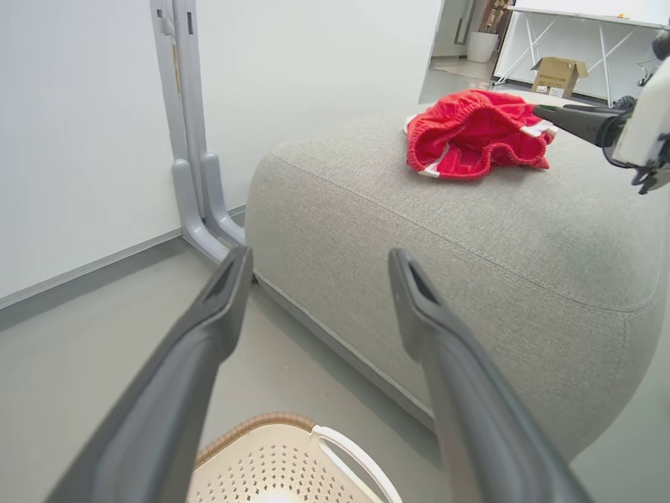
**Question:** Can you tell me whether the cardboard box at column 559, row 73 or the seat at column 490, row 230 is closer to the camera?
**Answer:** The seat.

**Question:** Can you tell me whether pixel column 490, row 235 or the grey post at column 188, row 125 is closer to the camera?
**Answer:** Pixel column 490, row 235.

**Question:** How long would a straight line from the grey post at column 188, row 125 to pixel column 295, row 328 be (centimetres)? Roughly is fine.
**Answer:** 46 centimetres.

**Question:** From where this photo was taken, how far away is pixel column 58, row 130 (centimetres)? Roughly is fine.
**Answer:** 49 centimetres.

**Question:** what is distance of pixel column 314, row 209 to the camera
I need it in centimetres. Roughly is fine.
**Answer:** 46 centimetres.

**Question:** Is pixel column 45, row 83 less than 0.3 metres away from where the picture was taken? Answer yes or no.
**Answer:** No.

